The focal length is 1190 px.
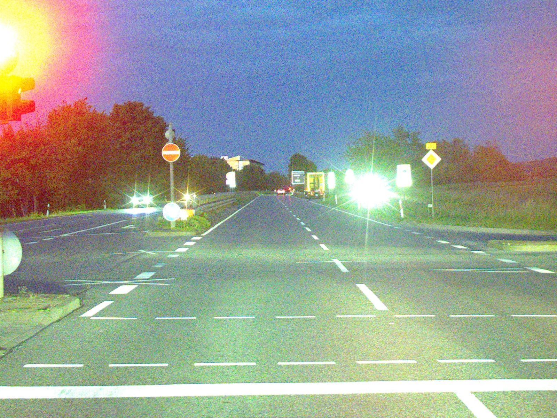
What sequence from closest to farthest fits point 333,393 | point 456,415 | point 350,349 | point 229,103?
point 456,415
point 333,393
point 350,349
point 229,103

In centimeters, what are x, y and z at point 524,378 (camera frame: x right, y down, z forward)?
(195, 134, 950)

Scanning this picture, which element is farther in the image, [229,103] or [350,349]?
[229,103]

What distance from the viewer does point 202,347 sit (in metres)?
11.4

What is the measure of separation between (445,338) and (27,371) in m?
4.31

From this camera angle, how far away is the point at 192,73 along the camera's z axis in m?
39.0

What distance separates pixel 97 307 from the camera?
15.1 metres

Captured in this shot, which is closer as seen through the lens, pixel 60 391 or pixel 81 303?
pixel 60 391

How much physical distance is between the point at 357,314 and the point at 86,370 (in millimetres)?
5205

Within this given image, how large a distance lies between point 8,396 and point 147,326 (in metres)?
4.36

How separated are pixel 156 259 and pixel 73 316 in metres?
11.5

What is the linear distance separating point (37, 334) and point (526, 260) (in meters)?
15.3

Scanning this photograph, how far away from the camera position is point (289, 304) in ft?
50.9

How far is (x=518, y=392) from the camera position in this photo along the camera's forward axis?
8.81 m

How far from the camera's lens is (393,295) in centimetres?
1700

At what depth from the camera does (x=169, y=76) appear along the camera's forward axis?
39.0m

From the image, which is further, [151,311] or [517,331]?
[151,311]

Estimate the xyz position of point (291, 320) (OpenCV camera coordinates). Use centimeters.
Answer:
(15, 126, 1361)

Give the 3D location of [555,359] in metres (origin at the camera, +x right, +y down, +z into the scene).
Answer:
(2.44, 1.32, 10.57)

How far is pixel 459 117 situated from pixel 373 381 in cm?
4134

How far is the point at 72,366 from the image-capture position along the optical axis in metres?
10.1

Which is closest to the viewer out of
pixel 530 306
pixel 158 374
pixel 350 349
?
pixel 158 374

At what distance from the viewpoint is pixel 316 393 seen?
8812 millimetres
